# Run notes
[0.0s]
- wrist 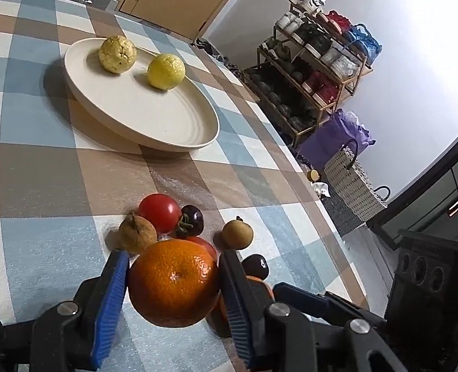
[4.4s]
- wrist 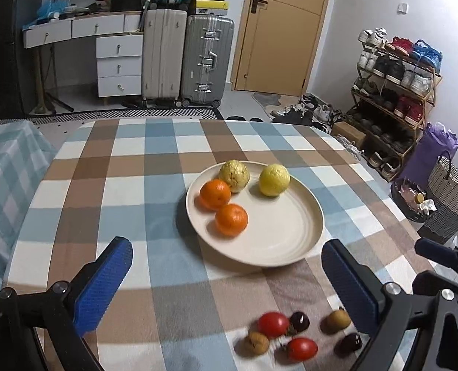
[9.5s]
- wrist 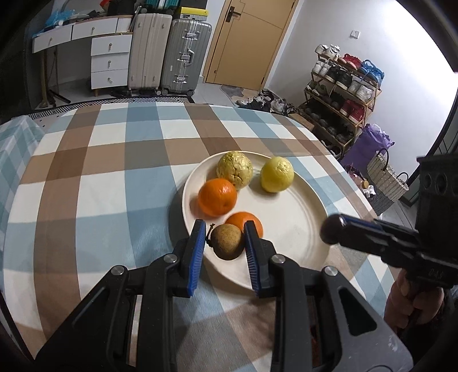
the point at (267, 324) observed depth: 12.6 cm
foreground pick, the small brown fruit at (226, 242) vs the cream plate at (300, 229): the small brown fruit
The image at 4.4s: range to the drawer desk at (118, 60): 130.8 cm
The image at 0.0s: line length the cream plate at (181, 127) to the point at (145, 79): 9.3 cm
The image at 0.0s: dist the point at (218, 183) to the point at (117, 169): 12.1 cm
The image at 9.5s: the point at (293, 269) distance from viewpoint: 7.1 cm
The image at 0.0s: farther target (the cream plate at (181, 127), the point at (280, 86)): the point at (280, 86)
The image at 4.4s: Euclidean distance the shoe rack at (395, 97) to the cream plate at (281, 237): 162.0 cm
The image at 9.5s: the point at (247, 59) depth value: 191.4 cm
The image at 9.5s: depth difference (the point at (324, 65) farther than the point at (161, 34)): 20.8 cm
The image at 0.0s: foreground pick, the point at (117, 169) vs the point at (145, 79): the point at (117, 169)
